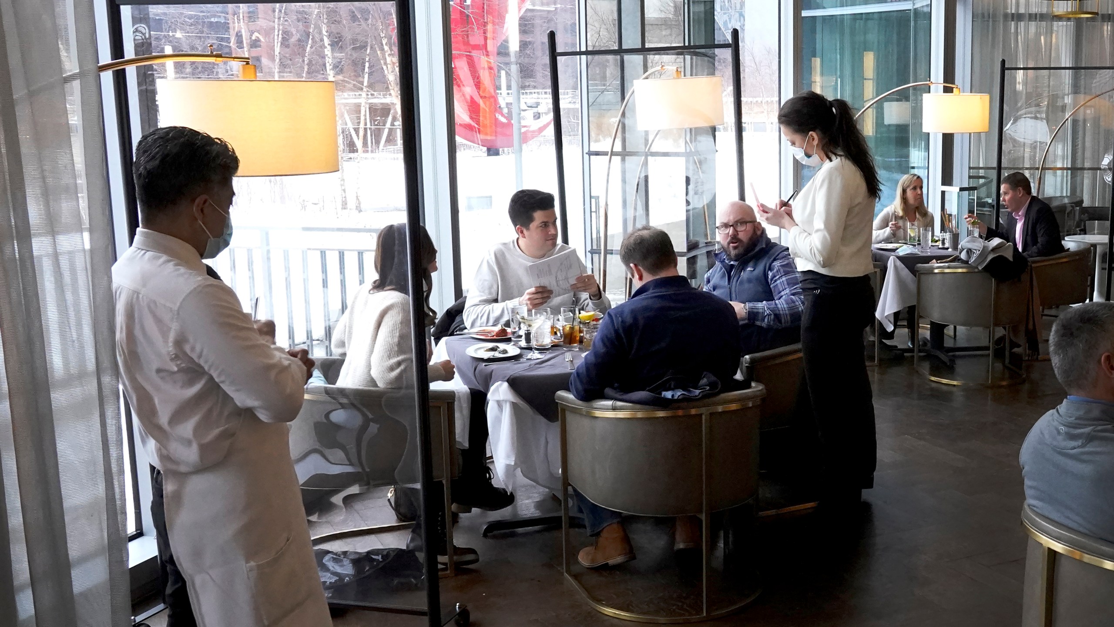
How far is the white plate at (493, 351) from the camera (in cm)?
369.5
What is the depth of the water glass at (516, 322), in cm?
395.7
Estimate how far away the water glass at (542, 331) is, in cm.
378.5
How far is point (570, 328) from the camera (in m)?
3.906
